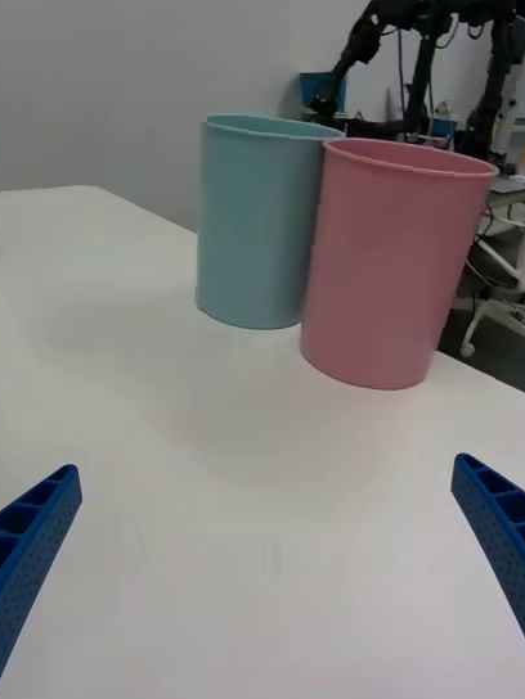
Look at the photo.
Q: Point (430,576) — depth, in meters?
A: 0.333
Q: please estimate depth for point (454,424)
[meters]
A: 0.481
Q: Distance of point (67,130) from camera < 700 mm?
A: No.
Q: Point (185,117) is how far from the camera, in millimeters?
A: 1742
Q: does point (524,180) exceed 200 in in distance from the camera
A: No.
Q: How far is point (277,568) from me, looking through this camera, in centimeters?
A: 32.7
